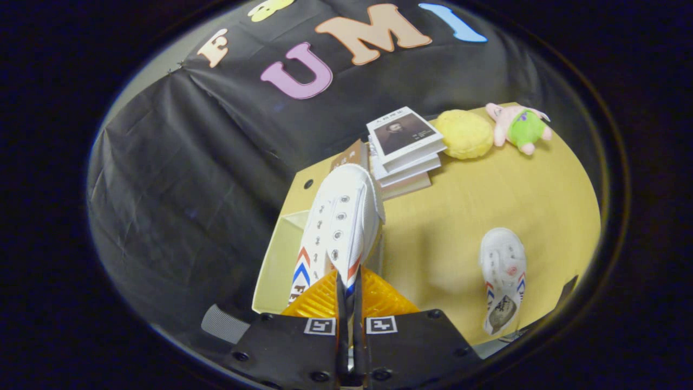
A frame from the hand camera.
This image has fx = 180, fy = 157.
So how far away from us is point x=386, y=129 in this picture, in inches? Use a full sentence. The camera is separated from point x=386, y=129 by 19.3 inches.
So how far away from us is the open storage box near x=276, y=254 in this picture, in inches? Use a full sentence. The camera is separated from the open storage box near x=276, y=254 by 14.0 inches.
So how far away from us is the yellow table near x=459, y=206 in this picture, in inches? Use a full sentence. The camera is separated from the yellow table near x=459, y=206 by 13.6 inches.
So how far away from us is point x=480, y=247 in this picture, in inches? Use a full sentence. The camera is separated from point x=480, y=247 by 10.7 inches.
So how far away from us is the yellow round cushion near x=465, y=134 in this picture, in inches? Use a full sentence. The camera is separated from the yellow round cushion near x=465, y=134 by 13.1 inches.
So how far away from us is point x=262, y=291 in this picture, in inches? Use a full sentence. The camera is separated from point x=262, y=291 by 11.4 inches.
